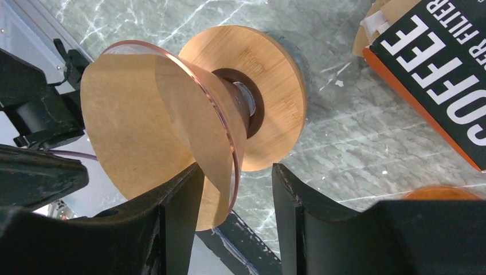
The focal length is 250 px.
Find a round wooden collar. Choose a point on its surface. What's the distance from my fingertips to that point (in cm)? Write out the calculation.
Where the fingertips would meet: at (237, 167), depth ≈ 14.9 cm
Round wooden collar: at (233, 51), depth ≈ 18.1 cm
Forward = object depth - fingertip depth = 18.1 - 14.9 = 3.2 cm
Right of the fingertips ≈ -0.4 cm
Down from the fingertips ≈ -8.1 cm
Total distance = √(forward² + right² + down²) = √(3.2² + (-0.4)² + (-8.1)²) = 8.7 cm
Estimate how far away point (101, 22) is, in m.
0.377
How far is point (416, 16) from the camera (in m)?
0.166
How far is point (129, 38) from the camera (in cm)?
36.4
